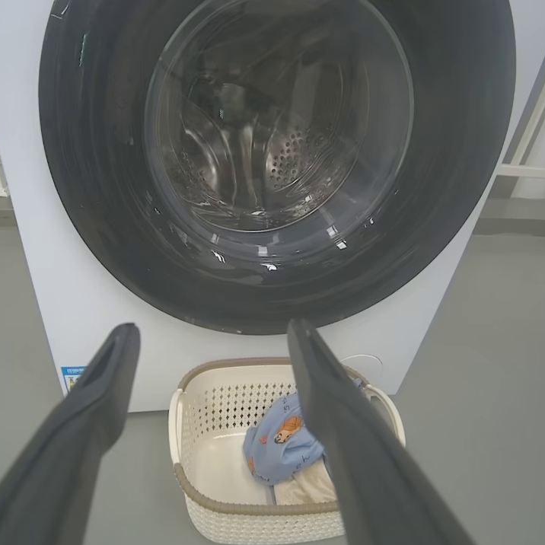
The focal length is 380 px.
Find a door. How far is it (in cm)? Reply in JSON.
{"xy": [87, 152], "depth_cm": 35.4}
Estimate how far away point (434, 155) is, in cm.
40.6
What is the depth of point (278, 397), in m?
0.603
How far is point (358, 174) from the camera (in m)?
0.464
